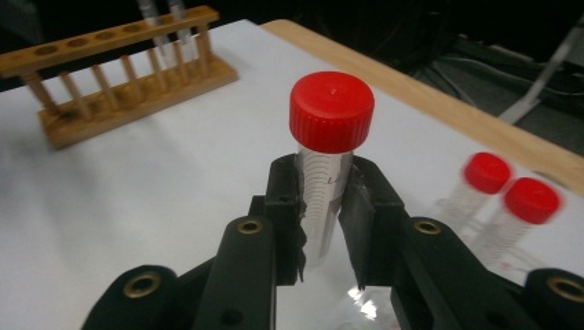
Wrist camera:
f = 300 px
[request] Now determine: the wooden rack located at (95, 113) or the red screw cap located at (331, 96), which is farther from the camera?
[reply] wooden rack
